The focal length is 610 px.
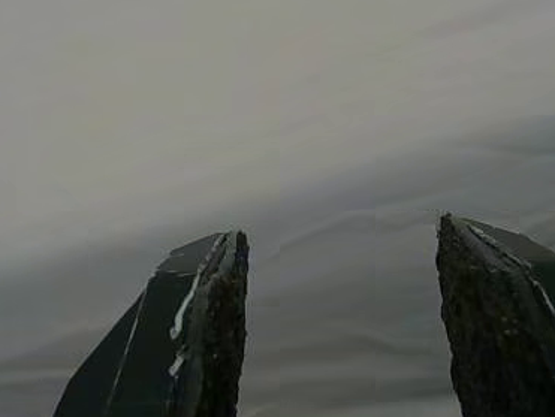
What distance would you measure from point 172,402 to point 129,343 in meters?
0.011

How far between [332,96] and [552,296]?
142 millimetres

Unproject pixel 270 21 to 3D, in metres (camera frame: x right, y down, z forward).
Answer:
(-0.003, -0.071, 0.229)

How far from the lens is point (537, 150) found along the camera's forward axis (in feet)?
0.623

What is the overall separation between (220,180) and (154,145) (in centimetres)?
2.9

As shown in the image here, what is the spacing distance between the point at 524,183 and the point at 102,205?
140mm

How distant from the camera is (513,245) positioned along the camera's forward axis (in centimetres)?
8.4

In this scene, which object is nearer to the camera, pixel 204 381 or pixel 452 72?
pixel 204 381

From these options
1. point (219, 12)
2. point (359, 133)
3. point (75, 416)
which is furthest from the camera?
point (219, 12)

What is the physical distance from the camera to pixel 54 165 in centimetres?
22.0

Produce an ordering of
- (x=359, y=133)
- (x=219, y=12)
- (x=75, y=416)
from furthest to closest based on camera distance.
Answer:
(x=219, y=12) → (x=359, y=133) → (x=75, y=416)

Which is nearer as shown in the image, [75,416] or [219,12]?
[75,416]

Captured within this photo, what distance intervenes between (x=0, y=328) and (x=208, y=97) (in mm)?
114

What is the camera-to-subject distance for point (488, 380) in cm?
8.2

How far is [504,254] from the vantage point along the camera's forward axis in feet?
0.265

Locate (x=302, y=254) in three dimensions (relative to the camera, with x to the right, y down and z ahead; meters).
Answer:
(0.009, 0.016, 0.208)

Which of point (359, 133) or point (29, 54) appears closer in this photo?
point (359, 133)

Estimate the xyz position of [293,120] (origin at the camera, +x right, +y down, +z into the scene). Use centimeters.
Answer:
(0.6, -2.9, 20.3)

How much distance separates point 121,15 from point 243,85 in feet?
0.250

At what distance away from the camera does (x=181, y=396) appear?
0.066 metres

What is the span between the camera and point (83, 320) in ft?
0.734

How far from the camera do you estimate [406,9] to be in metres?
0.214

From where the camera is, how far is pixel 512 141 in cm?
19.0
